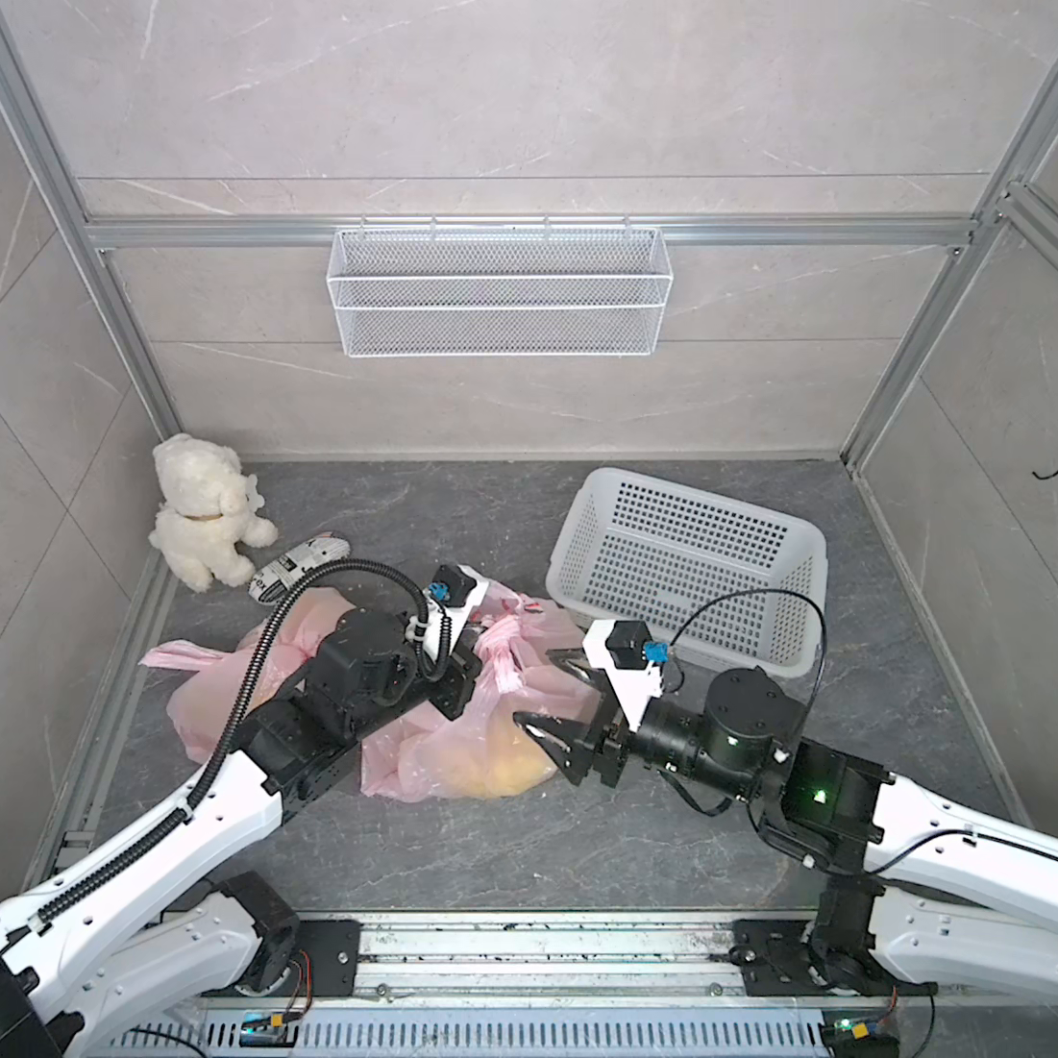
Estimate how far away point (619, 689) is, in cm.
56.8
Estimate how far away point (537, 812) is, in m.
0.854
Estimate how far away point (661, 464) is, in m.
1.222
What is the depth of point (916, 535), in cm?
112.3
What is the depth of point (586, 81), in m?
0.809
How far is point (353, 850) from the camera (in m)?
0.828
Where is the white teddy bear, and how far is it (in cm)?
(206, 525), 99.7 cm
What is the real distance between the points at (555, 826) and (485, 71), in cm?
88.9
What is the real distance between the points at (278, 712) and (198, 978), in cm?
24.0
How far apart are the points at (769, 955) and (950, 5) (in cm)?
104.7
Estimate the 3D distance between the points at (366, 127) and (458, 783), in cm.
78.4
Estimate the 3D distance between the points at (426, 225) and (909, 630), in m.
0.892
